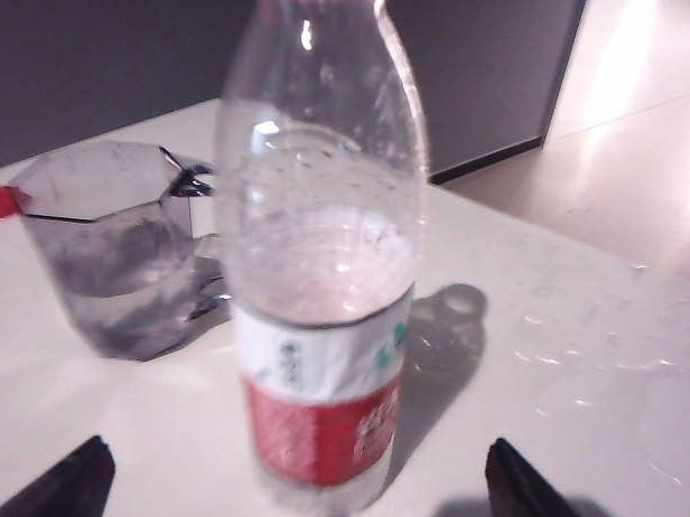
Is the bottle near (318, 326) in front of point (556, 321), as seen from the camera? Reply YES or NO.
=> YES
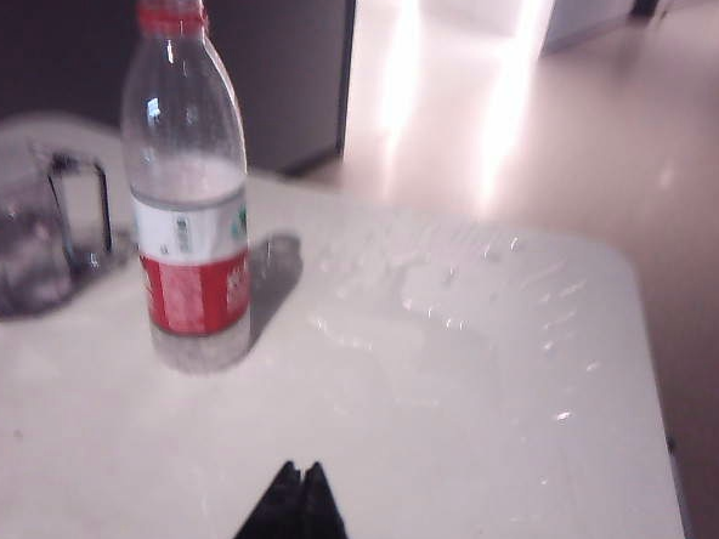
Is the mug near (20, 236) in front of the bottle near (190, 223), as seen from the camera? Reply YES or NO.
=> NO
